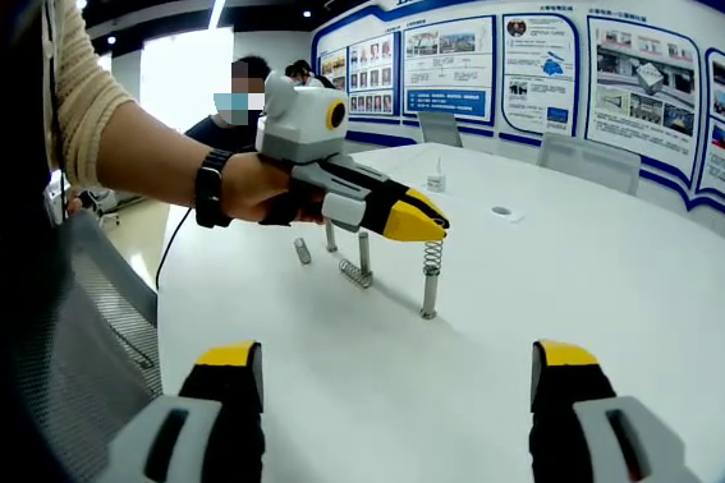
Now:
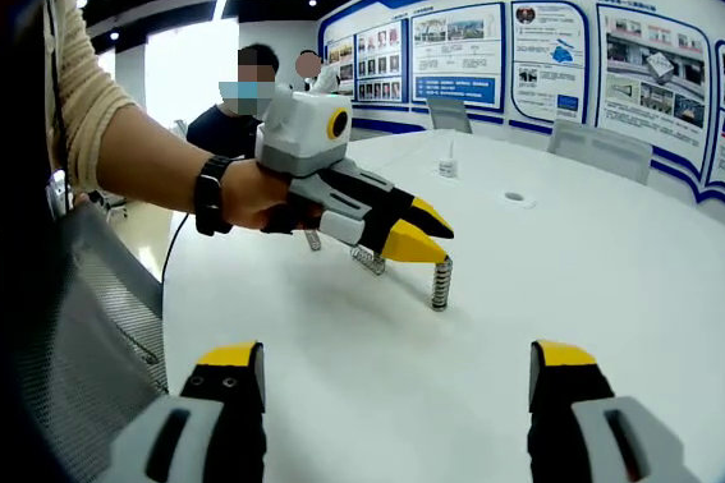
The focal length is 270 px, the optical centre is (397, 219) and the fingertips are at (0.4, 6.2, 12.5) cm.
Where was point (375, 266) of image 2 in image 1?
[362, 280]
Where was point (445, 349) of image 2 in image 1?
[438, 358]
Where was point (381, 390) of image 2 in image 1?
[374, 395]
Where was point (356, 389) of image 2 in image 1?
[349, 394]
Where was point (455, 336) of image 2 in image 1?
[448, 345]
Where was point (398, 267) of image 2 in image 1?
[386, 275]
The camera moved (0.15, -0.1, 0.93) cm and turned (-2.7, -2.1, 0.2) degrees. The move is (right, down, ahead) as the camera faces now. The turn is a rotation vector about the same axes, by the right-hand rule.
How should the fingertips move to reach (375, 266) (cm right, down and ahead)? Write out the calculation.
In image 1: (362, 280)
Lens distortion: small
With the camera's turn undone = (362, 280) rotated by (2.7, 2.1, -0.2) degrees = (372, 267)
Disparity in x = 372 - 375 = -3 px, too small to triangulate
Depth ~ 30.6 cm
Right of the camera ~ -2.6 cm
Down from the camera ~ 5.5 cm
Offset = (right, down, depth) - fingertips = (-2.6, 5.5, 30.6) - (0.4, 6.2, 12.5) = (-3.0, -0.7, 18.1) cm
Between the fingers? no
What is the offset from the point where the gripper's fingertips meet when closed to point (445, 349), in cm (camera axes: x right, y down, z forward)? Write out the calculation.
In image 1: (438, 358)
Lens distortion: too large to triangulate
Depth ~ 20.4 cm
Right of the camera ~ 4.0 cm
Down from the camera ~ 10.9 cm
Offset = (right, down, depth) - fingertips = (4.0, 10.9, 20.4) - (0.4, 6.2, 12.5) = (3.6, 4.7, 7.9) cm
Between the fingers? no
